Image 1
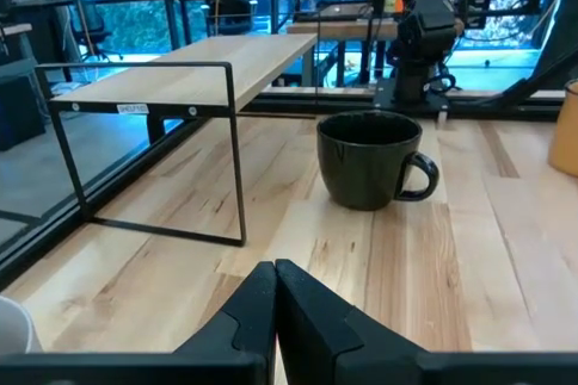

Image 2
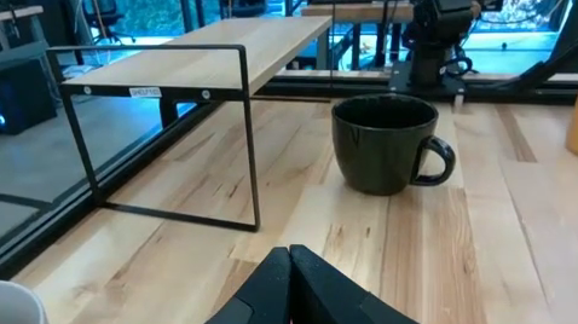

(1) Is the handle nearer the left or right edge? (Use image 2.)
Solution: right
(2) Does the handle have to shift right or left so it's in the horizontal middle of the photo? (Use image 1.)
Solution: left
